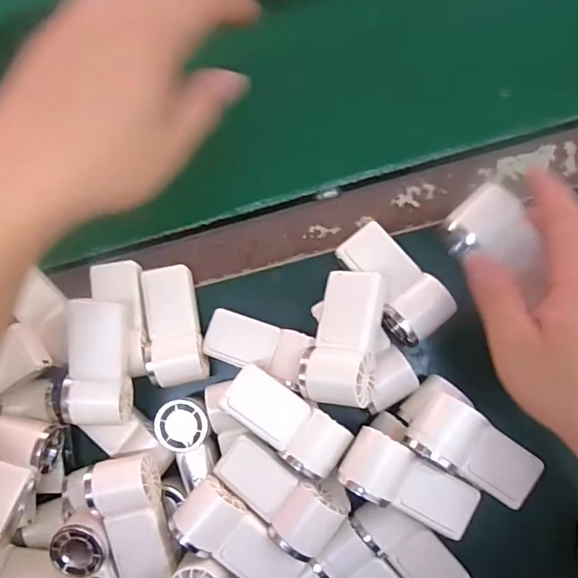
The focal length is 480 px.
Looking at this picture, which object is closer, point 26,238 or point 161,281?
point 26,238

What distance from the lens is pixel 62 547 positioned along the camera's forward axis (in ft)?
0.981

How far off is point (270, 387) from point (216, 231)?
0.506ft

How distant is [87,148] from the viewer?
0.227 meters

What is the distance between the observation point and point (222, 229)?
41.6cm

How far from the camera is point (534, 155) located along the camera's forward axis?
0.404 m

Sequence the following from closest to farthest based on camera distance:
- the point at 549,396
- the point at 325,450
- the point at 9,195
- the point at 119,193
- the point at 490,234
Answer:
1. the point at 9,195
2. the point at 119,193
3. the point at 549,396
4. the point at 325,450
5. the point at 490,234

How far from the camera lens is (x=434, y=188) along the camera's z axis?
407 mm

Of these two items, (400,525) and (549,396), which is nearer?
(549,396)

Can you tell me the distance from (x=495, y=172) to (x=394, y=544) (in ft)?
0.971

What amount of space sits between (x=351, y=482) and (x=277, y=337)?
0.120 meters

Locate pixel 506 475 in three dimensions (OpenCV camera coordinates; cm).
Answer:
(14.4, 12.6, 31.4)

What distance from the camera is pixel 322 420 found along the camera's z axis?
0.325 m

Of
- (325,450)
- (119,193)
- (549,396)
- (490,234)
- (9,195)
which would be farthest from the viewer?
(490,234)

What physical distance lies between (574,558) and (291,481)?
0.782ft

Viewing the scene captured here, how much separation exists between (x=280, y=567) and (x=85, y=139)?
28.3cm

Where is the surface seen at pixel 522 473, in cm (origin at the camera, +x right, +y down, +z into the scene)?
(15.5, 12.5, 31.6)

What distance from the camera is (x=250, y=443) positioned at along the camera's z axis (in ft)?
1.075

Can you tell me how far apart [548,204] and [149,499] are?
321mm

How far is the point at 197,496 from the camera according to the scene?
308 mm

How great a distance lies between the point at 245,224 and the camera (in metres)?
0.413

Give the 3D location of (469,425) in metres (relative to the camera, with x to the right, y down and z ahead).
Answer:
(0.115, 0.090, 0.308)

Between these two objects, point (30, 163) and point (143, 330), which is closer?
point (30, 163)
